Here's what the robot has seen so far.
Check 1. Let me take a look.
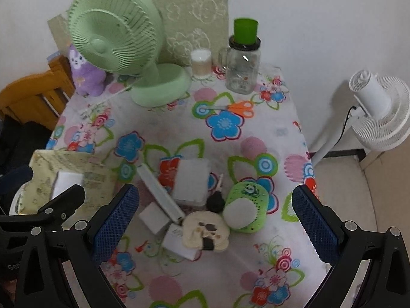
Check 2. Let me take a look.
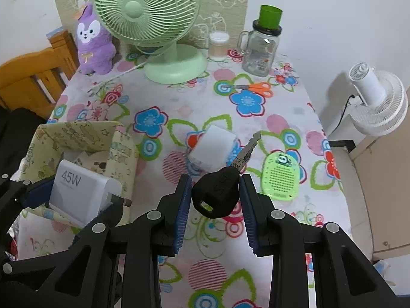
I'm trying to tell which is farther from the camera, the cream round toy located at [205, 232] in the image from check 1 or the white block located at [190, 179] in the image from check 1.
The white block is farther.
